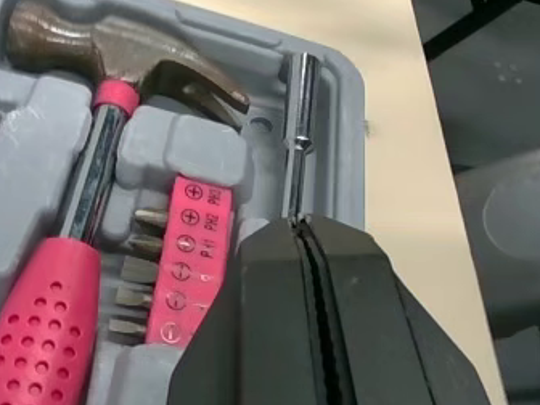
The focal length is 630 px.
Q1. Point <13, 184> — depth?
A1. 154 millimetres

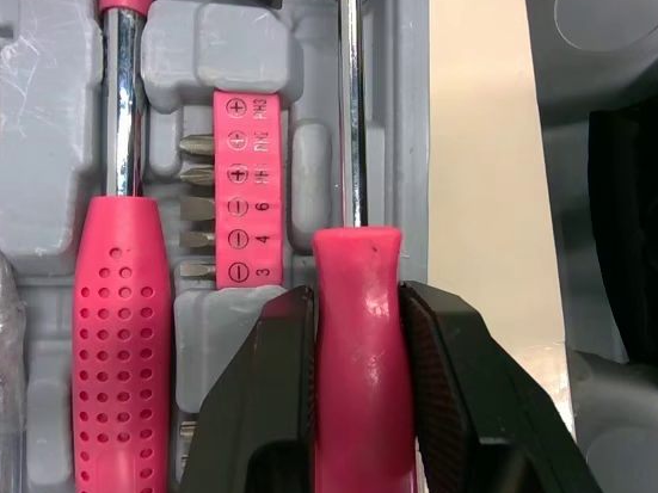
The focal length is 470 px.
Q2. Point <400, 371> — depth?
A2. 85 millimetres

